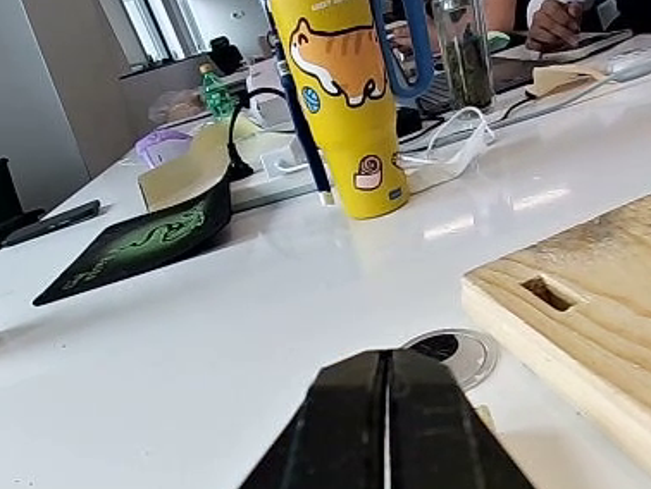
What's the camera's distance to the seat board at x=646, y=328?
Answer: About 0.20 meters.
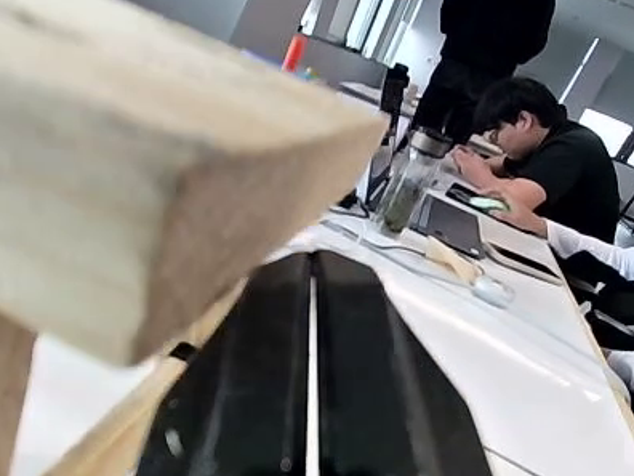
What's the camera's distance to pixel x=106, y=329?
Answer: About 0.05 meters.
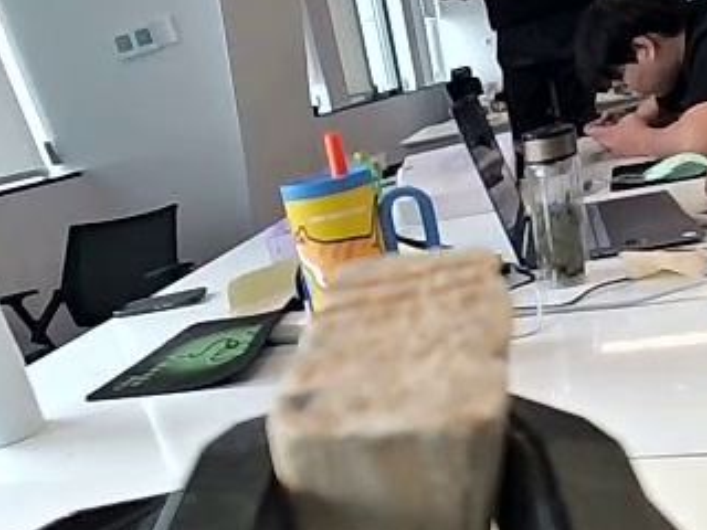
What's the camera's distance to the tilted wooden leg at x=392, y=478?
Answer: About 0.07 meters.
